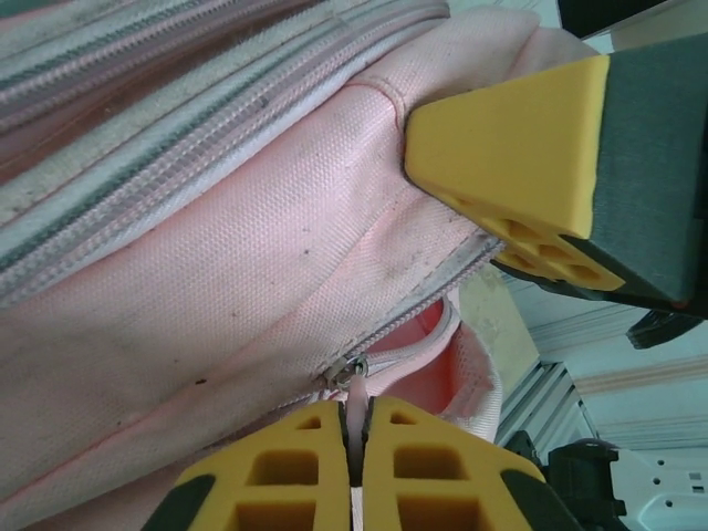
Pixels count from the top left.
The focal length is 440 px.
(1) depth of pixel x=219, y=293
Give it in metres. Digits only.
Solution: 0.080
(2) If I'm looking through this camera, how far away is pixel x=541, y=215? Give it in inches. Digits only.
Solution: 3.0
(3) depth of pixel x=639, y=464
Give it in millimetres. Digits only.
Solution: 396
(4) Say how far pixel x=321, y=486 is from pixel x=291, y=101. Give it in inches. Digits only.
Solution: 2.6
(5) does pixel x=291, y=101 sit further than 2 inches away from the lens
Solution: Yes
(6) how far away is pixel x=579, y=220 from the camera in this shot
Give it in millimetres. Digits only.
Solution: 77
